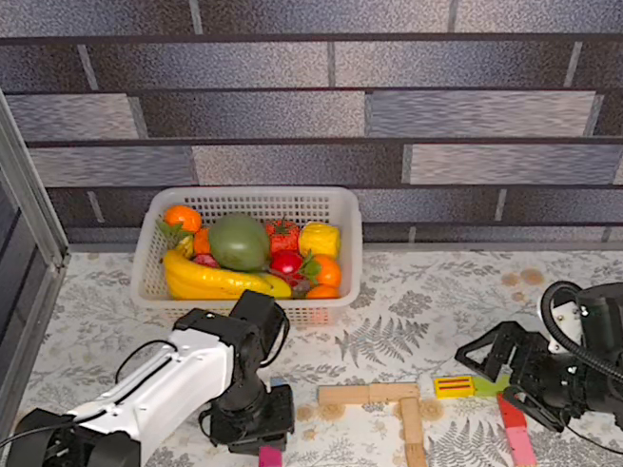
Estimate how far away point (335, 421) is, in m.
1.016
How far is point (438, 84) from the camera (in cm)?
104.1
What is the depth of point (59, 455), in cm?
53.2
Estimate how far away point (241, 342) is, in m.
0.690
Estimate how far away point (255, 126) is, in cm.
109.4
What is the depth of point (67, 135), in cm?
109.3
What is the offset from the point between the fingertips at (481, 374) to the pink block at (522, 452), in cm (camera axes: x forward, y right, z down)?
15.5, 8.7, 12.4
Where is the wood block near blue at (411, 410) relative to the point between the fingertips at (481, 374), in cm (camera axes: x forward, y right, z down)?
19.9, -6.6, 7.2
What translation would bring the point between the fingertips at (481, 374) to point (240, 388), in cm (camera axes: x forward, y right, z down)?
-6.5, -27.6, 1.0
